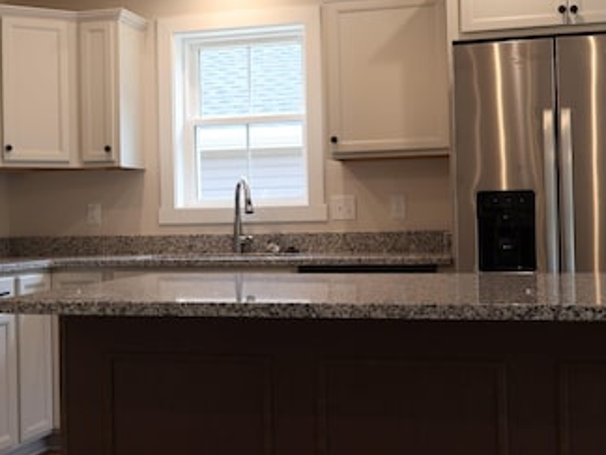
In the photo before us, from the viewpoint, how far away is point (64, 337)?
2.08 m

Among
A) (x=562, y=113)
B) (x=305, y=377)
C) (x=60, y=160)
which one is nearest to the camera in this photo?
(x=305, y=377)

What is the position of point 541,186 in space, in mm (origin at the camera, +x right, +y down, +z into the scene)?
(1001, -174, 3560)

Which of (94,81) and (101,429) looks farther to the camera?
(94,81)

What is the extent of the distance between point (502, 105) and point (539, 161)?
0.94 ft

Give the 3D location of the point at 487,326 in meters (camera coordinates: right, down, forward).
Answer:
(0.41, 0.22, 1.91)

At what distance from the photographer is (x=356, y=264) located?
3.82 metres

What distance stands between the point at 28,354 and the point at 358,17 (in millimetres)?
2237

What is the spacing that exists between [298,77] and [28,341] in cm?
196

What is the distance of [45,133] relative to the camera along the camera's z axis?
171 inches

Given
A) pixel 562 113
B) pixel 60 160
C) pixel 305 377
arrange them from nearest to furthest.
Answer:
pixel 305 377, pixel 562 113, pixel 60 160

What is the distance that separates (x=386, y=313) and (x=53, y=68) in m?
3.19

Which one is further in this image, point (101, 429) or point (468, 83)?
point (468, 83)

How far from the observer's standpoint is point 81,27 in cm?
443

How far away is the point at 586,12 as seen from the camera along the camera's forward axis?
3.62 meters

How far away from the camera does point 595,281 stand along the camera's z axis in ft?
6.98

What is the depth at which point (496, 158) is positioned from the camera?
3.61 meters

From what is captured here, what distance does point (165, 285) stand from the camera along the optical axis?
7.30ft

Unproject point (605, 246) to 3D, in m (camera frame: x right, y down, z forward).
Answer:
(1.25, 0.08, 3.52)

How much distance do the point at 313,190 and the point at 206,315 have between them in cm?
276

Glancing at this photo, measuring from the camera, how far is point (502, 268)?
365 centimetres

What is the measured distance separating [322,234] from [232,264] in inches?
27.6

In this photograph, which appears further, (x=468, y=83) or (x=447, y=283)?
(x=468, y=83)
